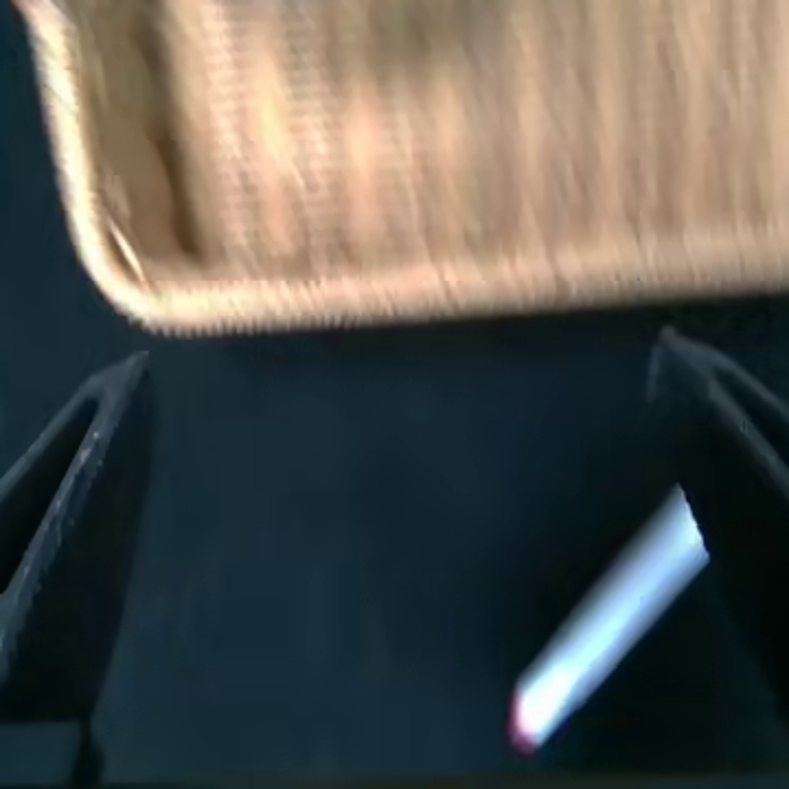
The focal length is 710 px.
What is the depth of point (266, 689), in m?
0.30
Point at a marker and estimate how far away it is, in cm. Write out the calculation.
Pixel: (610, 636)
Edges: (580, 603), (633, 646)
Apparent span = √((633 - 580)² + (646 - 603)²) = 68 px
True span ≈ 2.8 cm
Distance = focal length · true span / apparent span = 710 · 2.8 / 68 = 29.2 cm
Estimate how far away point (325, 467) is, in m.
0.28
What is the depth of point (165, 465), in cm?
28.4
